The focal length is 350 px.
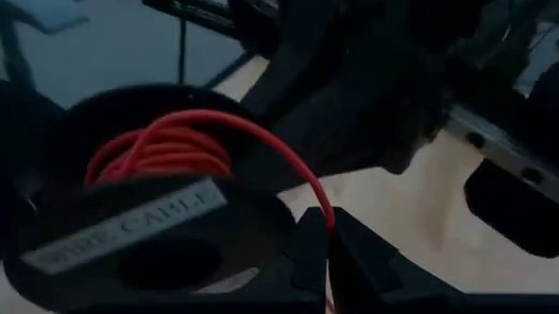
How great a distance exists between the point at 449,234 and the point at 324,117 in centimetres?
35.5

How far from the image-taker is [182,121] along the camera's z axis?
92mm

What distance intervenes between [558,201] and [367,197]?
12.57 inches

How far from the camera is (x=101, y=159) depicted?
0.092 m

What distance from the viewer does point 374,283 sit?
60mm

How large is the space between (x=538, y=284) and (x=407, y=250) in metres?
0.148

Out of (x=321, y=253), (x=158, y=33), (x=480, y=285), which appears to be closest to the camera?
(x=321, y=253)

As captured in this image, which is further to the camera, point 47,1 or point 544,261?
point 47,1

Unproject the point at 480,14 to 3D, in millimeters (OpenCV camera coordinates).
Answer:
(69, -49, 115)

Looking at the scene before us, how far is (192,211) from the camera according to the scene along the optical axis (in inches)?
3.31

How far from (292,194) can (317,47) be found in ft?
0.988

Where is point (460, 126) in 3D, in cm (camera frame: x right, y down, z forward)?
(6.6, -1.1, 12.2)

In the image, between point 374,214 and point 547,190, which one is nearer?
point 547,190

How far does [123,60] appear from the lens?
1.858 metres

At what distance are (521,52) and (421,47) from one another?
46.7cm

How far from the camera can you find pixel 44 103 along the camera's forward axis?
2.203 ft

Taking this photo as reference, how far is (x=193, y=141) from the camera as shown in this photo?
0.094 metres

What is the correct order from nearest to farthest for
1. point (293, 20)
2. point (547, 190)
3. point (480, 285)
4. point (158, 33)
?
point (547, 190) < point (293, 20) < point (480, 285) < point (158, 33)

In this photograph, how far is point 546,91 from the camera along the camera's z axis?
9.7 cm

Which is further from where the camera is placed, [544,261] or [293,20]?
[544,261]

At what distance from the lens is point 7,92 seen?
678 millimetres

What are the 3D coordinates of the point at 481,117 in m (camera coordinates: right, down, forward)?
(0.071, -0.014, 0.118)

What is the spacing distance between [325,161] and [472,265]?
1.106 feet
